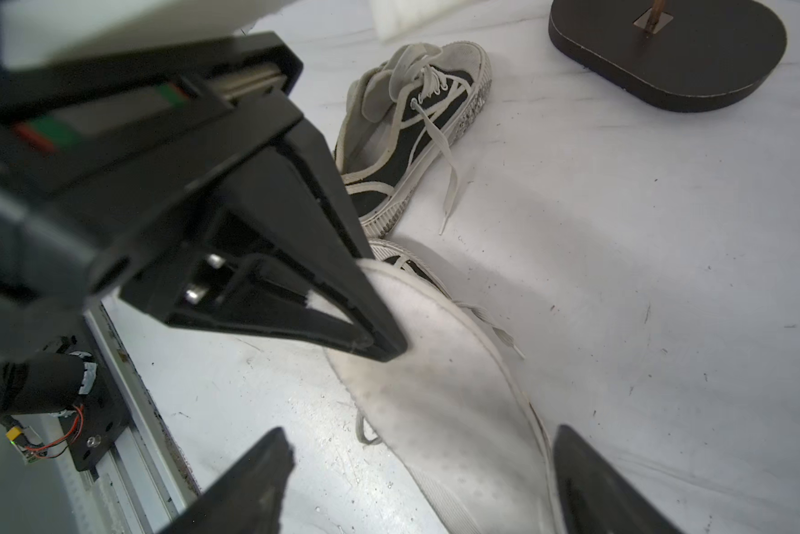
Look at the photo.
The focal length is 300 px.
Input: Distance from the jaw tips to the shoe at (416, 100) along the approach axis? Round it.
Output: 24 centimetres.
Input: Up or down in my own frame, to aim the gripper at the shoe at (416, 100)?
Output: Up.
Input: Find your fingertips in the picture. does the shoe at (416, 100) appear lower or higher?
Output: Higher.
